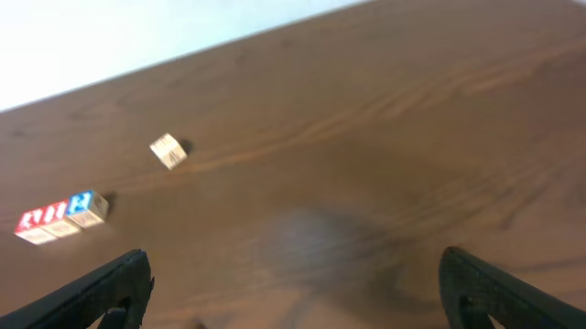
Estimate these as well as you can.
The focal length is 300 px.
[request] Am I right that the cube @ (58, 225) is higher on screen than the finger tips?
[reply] yes
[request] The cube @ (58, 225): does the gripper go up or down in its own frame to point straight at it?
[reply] down
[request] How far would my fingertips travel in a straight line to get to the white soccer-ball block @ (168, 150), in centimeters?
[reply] 34 cm
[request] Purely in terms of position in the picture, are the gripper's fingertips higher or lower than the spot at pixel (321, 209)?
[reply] lower
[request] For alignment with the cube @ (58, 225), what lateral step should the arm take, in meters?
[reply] 0.28 m left
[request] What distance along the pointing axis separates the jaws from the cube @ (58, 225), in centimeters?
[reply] 21 cm
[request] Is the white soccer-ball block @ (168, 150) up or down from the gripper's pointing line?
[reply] down
